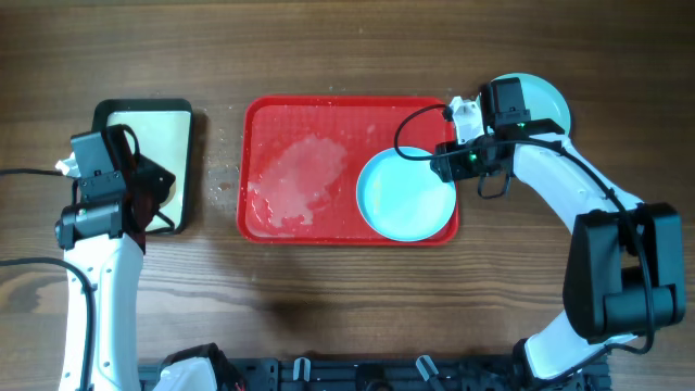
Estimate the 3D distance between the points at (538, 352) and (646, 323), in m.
0.210
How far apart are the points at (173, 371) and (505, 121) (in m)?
0.563
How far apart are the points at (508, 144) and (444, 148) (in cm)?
16.8
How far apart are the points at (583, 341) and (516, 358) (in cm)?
20.7
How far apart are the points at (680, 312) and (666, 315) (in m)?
0.013
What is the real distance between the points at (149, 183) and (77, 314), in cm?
25.8
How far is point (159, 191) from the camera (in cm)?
69.6
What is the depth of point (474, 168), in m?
0.797
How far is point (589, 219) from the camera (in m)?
0.461
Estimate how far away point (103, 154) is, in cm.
55.5
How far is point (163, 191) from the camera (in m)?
0.698
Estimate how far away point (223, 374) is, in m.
0.702
